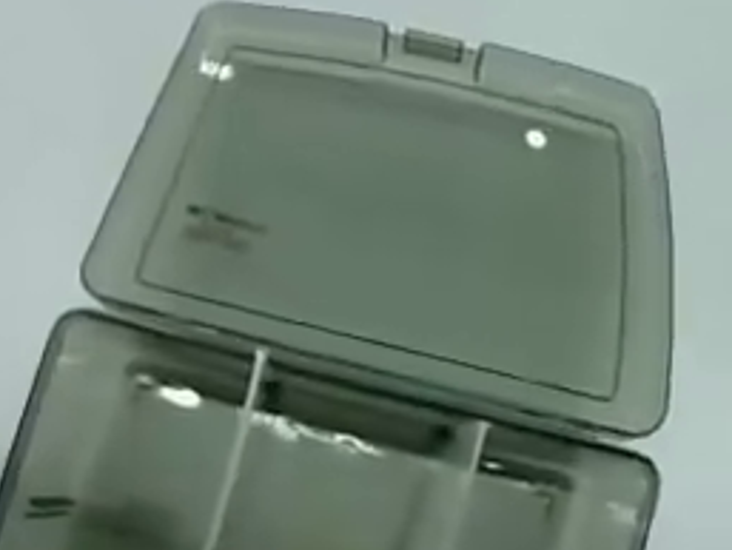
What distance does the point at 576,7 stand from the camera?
239 mm

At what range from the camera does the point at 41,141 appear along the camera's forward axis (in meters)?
0.209

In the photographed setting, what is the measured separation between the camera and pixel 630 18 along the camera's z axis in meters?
0.240

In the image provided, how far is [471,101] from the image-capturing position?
193 mm

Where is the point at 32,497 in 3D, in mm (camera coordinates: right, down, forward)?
(-86, 60, 134)

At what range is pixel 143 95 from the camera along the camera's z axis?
216 mm

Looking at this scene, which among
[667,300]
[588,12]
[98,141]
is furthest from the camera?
[588,12]

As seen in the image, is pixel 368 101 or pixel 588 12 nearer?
pixel 368 101

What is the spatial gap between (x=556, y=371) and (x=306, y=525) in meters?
0.084

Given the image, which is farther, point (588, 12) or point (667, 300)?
point (588, 12)

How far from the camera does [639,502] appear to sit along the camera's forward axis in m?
0.132

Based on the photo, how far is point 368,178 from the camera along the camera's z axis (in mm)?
180

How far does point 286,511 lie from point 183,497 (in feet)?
0.104

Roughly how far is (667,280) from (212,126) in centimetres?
14.6

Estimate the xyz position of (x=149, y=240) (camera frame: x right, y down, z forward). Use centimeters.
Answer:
(-6.1, -1.0, 16.2)

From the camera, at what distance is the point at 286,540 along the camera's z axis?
0.165m

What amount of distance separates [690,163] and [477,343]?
0.133 meters
